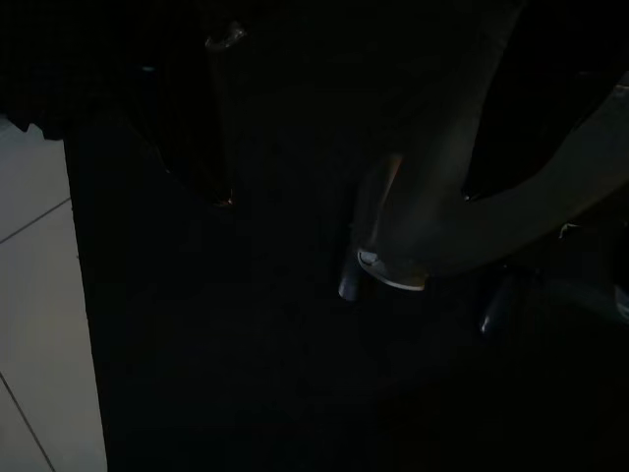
1. The surface at (92,353) — depth (inches)? Roughly is fine. Answer in JSON.
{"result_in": 25}
2. What is the distance between the camera and the surface at (242,358) (inches)? Roughly is fine. Answer in JSON.
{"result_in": 25}
3. How far does the surface at (77,247) lie from the point of view of this shot (inches)? Roughly is fine. Answer in JSON.
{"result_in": 26}
4. What's the camera depth reading for the surface at (85,227) (inches)? Roughly is fine. Answer in JSON.
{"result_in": 26}
5. What's the length of the vector from the surface at (92,353) to the surface at (375,347) (inches)? Roughly is fine. Answer in JSON.
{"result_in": 18}
6. what is distance of the surface at (22,403) to the camera
(in inches) Roughly is fine. Answer in JSON.
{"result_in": 25}
